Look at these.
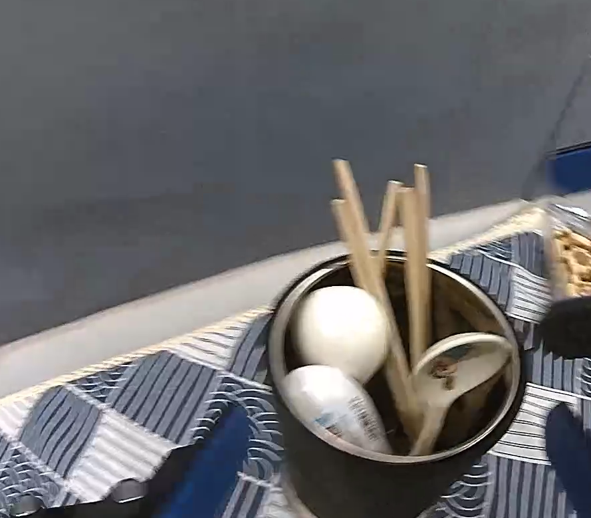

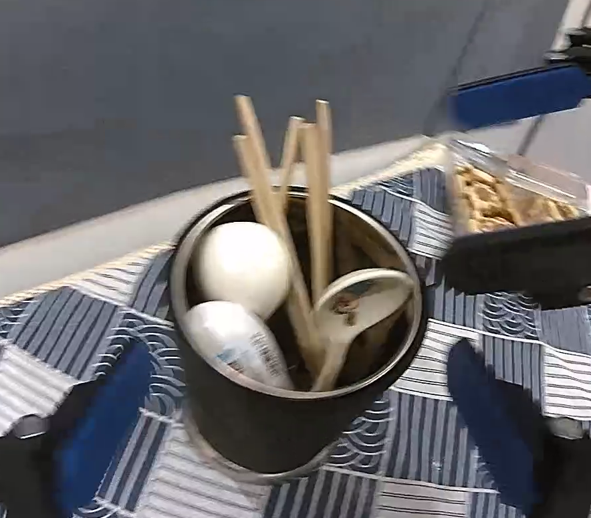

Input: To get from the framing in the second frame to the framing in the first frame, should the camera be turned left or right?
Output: Left
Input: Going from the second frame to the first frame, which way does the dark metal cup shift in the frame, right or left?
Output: Right
